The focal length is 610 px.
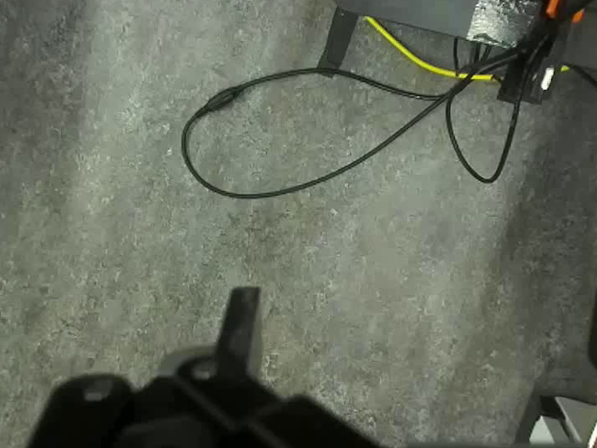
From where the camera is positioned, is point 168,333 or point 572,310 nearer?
point 572,310

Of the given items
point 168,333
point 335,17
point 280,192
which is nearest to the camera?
point 335,17

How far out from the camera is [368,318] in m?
1.458

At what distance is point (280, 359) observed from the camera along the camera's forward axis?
1526mm

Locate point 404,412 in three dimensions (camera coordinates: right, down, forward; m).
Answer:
(0.261, 0.464, 1.500)

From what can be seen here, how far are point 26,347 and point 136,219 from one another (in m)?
0.501

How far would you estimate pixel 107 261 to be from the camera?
5.058 ft

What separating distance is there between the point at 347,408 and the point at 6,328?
3.053 ft

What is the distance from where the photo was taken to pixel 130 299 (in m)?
1.557

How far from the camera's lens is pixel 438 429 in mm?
1493

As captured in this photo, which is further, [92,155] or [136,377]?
[136,377]

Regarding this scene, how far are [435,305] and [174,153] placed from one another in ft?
2.319

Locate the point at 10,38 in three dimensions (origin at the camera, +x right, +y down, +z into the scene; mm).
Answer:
(-676, -436, 1447)

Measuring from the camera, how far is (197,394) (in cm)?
10.8

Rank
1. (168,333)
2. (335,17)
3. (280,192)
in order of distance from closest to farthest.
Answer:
(335,17), (280,192), (168,333)

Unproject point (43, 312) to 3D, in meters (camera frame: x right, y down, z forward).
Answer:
(-0.671, 0.232, 1.613)

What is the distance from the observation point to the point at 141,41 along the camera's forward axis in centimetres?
139.4

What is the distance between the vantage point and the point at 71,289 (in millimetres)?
1581

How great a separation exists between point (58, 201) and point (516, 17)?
1266mm

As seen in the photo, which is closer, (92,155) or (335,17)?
(335,17)

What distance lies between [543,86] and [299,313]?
1043mm

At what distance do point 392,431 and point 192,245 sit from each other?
26.66 inches

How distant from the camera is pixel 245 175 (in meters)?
1.423
